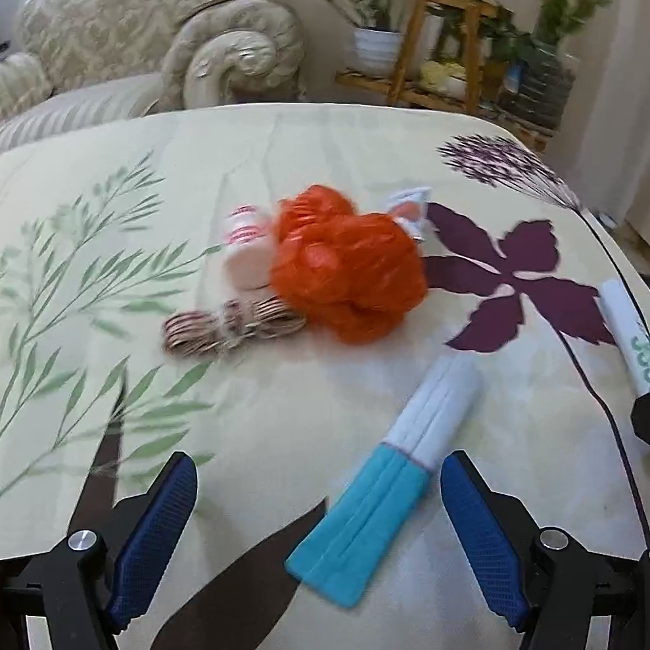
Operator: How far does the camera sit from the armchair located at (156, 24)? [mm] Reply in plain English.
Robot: The armchair located at (156, 24) appears at a camera distance of 962mm.
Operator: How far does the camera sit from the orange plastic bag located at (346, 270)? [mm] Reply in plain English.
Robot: The orange plastic bag located at (346, 270) appears at a camera distance of 133mm.
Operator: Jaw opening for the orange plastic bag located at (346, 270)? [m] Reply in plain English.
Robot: To fit around the orange plastic bag located at (346, 270), the fingers should spread 0.045m.
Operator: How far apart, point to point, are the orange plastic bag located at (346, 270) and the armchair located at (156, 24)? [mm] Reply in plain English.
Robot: The straight-line distance between the orange plastic bag located at (346, 270) and the armchair located at (156, 24) is 1504mm.
